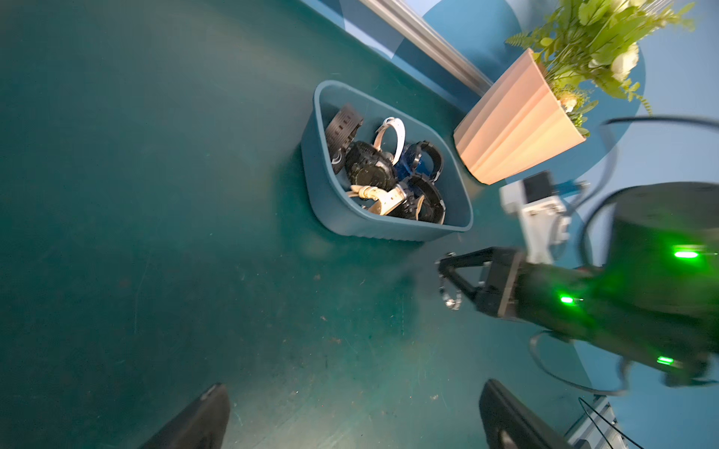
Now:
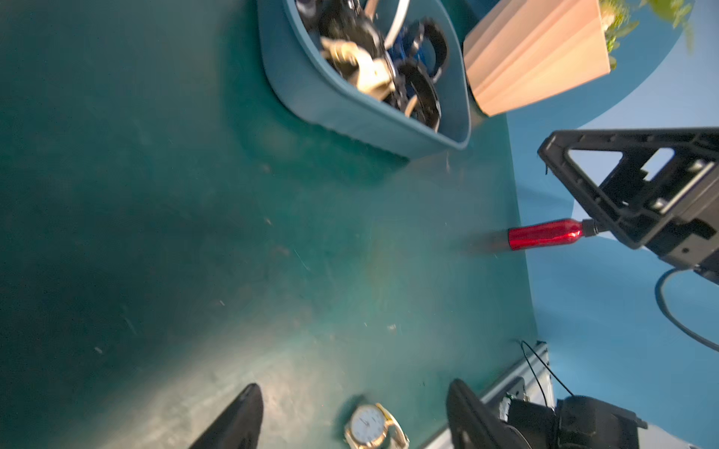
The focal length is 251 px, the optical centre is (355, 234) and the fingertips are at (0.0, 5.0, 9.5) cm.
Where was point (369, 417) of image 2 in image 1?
out of view
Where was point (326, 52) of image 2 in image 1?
[354, 193]
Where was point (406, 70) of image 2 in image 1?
[413, 180]
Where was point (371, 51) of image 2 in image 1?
[384, 177]
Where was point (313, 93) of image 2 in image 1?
[346, 219]
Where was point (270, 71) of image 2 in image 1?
[312, 200]
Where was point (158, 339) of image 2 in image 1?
[257, 429]
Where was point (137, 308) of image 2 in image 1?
[242, 405]
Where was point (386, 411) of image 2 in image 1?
out of view
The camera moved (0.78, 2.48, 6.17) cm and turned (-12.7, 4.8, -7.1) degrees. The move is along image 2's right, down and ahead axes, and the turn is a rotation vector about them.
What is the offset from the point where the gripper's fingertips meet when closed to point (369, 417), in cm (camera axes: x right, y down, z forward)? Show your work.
In image 1: out of view, so can't triangulate
Depth by eye ≈ 21.0 cm
Right of the camera ≈ 1.1 cm
Down from the camera ≈ 14.3 cm
Offset = (right, down, depth) − fingertips = (1.1, 14.3, 21.0) − (0.0, 5.0, 9.5) = (1.1, 9.3, 11.5) cm
Would closing now pinch that exact spot? no
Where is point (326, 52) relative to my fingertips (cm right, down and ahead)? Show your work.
In image 1: (354, 193)
Lens distortion: small, but non-square pixels can throw off triangulation
Depth by eye ≈ 17.6 cm
Right of the camera ≈ -2.1 cm
Down from the camera ≈ -12.0 cm
Offset = (right, down, depth) − fingertips = (-2.1, -12.0, 17.6) − (0.0, 5.0, 9.5) = (-2.1, -17.0, 8.1) cm
Would closing now pinch that exact spot? no
